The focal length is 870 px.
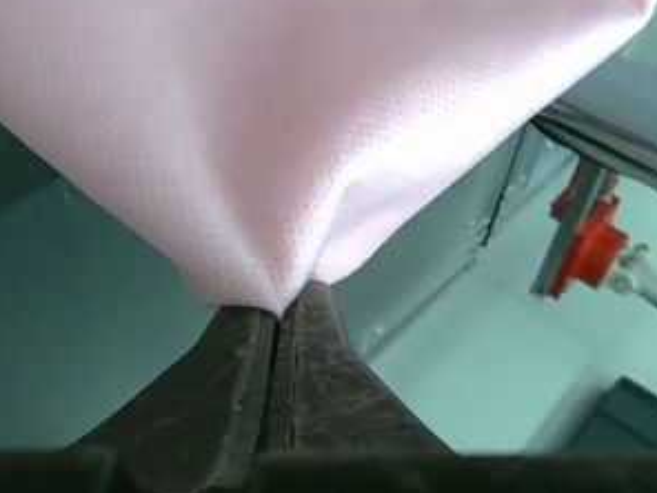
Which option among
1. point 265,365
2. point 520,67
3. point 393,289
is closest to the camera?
point 265,365

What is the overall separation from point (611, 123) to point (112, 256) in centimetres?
49.9

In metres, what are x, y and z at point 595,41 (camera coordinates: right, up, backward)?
(0.049, 0.038, -0.159)

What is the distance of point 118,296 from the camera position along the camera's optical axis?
0.48 meters

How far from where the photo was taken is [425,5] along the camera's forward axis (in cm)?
14.9

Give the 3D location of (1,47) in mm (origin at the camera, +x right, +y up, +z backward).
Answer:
(-49, 30, -128)

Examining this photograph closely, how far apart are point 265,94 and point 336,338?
4.3 centimetres

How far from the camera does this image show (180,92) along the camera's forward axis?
131mm

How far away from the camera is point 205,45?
136 mm

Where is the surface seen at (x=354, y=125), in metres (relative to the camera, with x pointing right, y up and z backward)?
(0.004, 0.019, -0.132)

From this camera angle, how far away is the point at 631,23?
0.16m

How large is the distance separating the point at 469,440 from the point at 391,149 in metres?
2.51

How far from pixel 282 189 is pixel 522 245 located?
3.848 feet

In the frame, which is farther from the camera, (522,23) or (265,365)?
(522,23)

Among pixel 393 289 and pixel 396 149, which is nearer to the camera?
pixel 396 149

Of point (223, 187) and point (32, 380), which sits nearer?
point (223, 187)

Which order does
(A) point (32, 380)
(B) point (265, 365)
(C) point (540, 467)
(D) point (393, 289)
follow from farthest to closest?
(D) point (393, 289) → (A) point (32, 380) → (B) point (265, 365) → (C) point (540, 467)

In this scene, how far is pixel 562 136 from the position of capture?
2.641ft

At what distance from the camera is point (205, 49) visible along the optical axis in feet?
0.44

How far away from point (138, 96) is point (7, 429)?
38.6 cm

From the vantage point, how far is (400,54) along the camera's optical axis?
0.14m

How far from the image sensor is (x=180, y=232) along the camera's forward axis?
0.407 ft
